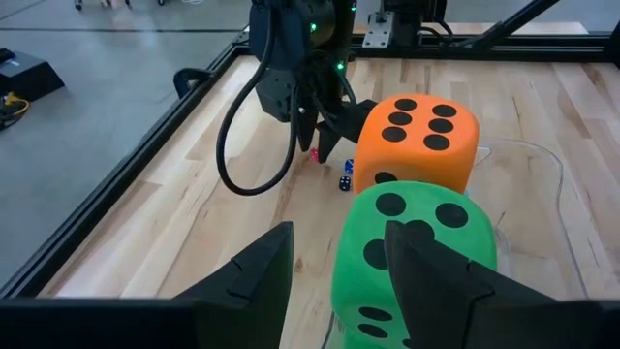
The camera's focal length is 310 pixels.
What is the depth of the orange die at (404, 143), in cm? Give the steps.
Physical size ~ 8.0 cm
Endpoints: (357, 144), (476, 143)
Size in the image = sqrt((476 - 357)**2 + (144 - 143)**2) = 119 px
Distance from the camera = focal length * physical size / size in the image = 310 * 8.0 / 119 = 20.8 cm
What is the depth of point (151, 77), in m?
2.78
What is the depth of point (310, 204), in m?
0.40
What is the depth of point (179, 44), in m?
3.24
